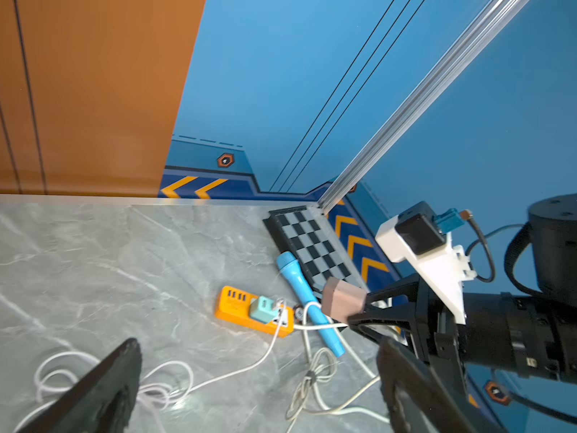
(1) Side offset from my fingertips to the orange power strip (mm)? Leave out the unit. Use signs: + is right.
Solution: -48
(2) Which of the pink plug adapter and the teal plug has the smaller distance to the fingertips?
Solution: pink plug adapter
(3) Along the direction of approach, how far does the orange power strip lie ahead of the tips (mm)? Leave out the unit.
Solution: 283
